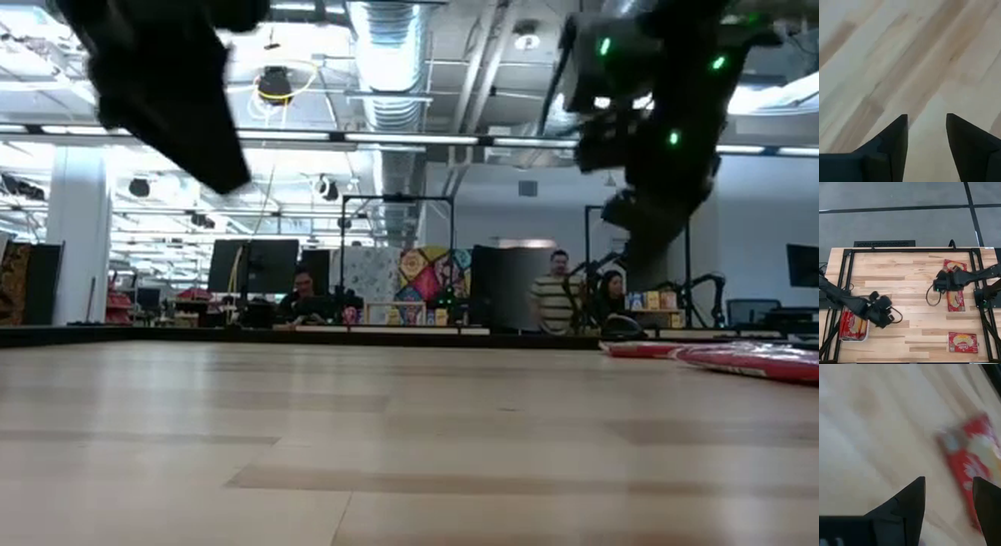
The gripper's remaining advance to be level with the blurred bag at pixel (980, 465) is 13.7 centimeters.
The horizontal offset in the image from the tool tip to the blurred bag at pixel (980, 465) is 6.0 centimeters right.
